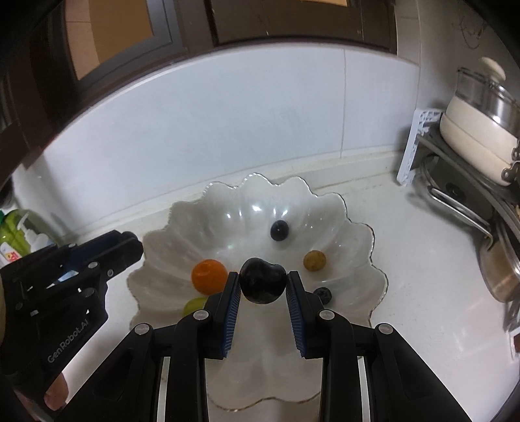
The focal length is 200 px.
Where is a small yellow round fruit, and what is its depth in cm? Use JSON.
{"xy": [315, 260], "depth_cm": 23.3}
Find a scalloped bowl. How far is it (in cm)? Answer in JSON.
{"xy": [226, 226], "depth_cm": 29.4}
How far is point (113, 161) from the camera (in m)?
0.236
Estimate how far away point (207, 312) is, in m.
0.080
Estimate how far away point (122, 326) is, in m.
0.222
